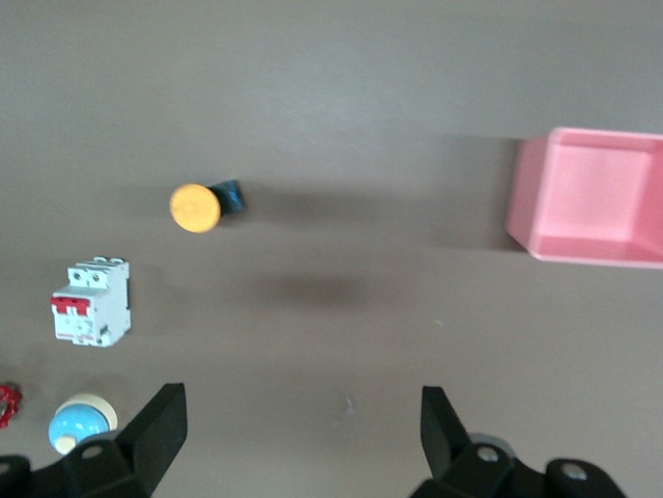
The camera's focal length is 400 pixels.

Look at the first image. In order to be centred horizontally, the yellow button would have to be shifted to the right.
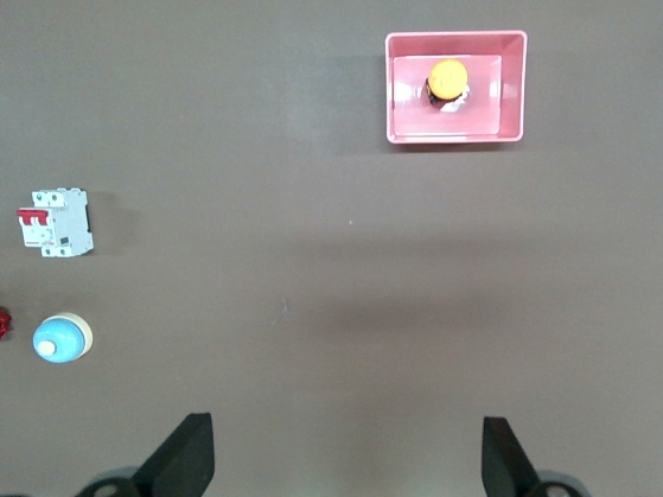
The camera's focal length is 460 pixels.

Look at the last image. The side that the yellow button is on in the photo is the right.
